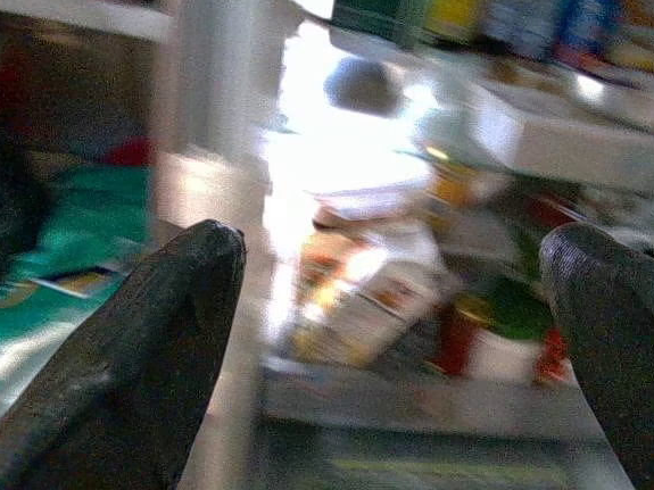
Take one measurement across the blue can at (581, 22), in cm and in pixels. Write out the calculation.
Physical size: about 6.9 cm
Endpoints: (560, 16), (613, 33)
Apparent size = sqrt((613 - 560)^2 + (33 - 16)^2) = 56 px
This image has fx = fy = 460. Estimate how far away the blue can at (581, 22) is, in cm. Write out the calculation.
Depth = focal length * physical size / apparent size = 460 * 6.9 / 56 = 56.7 cm
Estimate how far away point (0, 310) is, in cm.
46.9
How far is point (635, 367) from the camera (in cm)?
7.0
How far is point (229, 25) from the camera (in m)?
0.212
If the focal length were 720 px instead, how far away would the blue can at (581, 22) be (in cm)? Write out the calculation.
Depth = focal length * physical size / apparent size = 720 * 6.9 / 56 = 88.7 cm
